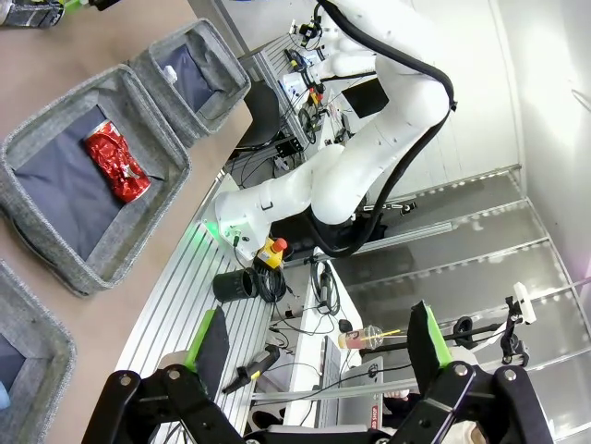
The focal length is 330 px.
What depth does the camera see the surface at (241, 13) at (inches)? It's about 109.6 inches away.
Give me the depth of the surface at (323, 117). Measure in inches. Depth: 83.9 inches.
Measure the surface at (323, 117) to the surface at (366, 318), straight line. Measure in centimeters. Best guess: 183.3 centimeters.
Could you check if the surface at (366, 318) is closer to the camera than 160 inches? yes
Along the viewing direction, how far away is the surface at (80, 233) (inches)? The camera is 15.3 inches from the surface at (80, 233).
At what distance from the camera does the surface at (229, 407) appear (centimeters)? That's 76.3 centimeters.
